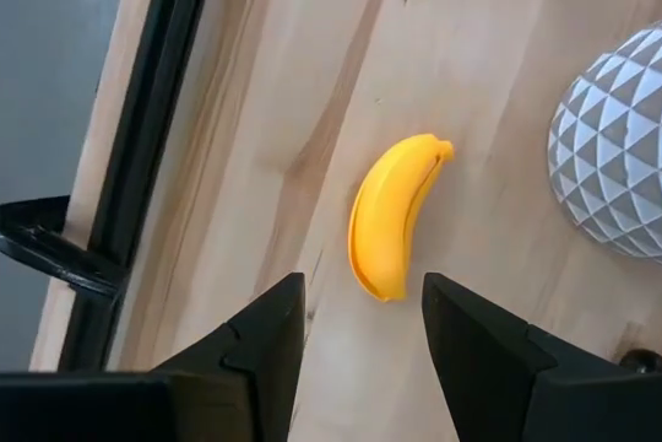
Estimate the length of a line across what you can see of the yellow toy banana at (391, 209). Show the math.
Physical span ~ 9.1 cm
Opposite edges: (365, 290), (417, 135)
Span in the image = sqrt((417 - 365)**2 + (290 - 135)**2) = 163 px
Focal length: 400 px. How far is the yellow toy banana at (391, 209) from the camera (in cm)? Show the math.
Depth = focal length * physical span / span in the image = 400 * 9.1 / 163 = 22.3 cm
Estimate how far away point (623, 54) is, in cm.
18.7
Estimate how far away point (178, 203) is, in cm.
24.1
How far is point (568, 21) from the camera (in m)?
0.231
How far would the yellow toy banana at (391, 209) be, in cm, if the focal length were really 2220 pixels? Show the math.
Depth = focal length * physical span / span in the image = 2220 * 9.1 / 163 = 123.9 cm
